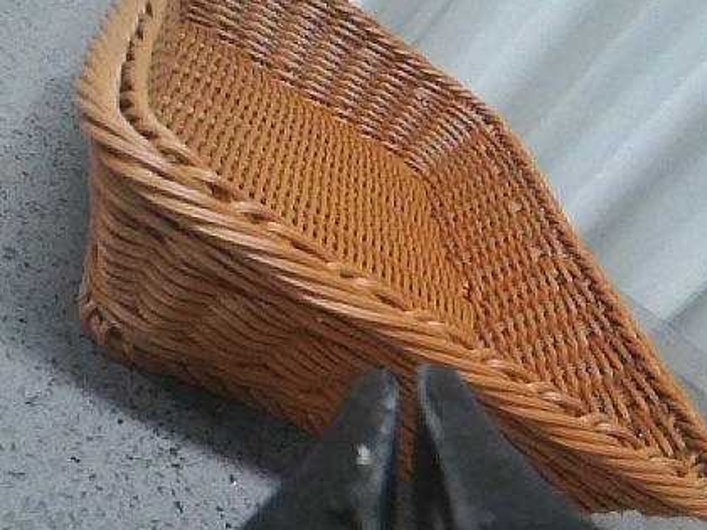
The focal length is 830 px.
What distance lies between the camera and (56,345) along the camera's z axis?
0.738 ft

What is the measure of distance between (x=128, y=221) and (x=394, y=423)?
4.63 inches

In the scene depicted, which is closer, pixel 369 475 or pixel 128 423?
pixel 369 475

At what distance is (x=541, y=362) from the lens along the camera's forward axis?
352 millimetres

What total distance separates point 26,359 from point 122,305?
1.01 inches

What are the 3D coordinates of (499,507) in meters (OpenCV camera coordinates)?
(0.013, 0.022, 0.075)

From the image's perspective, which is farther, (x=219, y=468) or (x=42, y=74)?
(x=42, y=74)

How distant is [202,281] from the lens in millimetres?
206

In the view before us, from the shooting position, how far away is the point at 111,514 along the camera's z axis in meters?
0.197

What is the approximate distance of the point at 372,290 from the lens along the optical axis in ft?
0.667

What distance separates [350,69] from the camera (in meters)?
0.493

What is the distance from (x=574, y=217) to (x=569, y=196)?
0.021 m

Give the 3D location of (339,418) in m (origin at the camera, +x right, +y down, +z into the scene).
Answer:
(-0.002, 0.019, 0.102)

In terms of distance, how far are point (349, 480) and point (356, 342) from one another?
0.409ft

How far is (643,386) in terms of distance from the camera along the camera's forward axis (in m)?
0.320

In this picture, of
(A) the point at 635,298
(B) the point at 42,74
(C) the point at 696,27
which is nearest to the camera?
(B) the point at 42,74

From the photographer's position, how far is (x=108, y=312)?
0.741ft

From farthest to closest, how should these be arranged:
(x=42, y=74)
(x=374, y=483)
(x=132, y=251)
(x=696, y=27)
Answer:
(x=696, y=27)
(x=42, y=74)
(x=132, y=251)
(x=374, y=483)

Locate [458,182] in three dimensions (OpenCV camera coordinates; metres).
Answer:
(0.063, -0.049, 0.491)

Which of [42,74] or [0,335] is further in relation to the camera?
[42,74]

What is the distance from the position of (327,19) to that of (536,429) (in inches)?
12.75

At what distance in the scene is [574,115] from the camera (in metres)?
0.734

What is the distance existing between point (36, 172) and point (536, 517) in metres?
0.238
